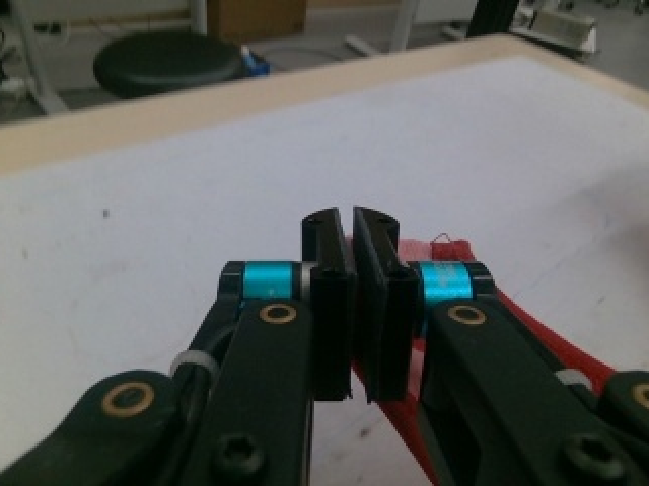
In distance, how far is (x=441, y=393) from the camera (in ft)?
0.249

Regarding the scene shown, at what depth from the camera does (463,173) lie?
0.291m

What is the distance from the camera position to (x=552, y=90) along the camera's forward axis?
42.4cm

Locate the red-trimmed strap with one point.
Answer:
(445, 250)

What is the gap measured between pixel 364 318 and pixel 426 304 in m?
0.014

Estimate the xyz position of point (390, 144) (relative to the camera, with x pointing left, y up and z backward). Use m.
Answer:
(-0.045, 0.067, -0.304)

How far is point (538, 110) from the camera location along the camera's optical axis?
15.08 inches

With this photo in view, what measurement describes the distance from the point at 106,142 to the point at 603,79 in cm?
50.8

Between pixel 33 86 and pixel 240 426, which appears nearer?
pixel 240 426

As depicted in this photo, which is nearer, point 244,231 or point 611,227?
point 244,231

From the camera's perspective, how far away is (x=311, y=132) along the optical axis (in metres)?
0.301

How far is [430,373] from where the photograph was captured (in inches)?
3.05

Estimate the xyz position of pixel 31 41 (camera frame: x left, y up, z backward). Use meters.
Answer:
(0.917, 0.631, -1.329)

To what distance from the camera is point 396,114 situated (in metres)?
0.339

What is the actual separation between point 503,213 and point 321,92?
0.182 m

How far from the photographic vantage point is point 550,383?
0.059 m

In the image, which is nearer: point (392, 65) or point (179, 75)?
point (392, 65)

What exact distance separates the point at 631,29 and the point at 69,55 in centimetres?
378.4
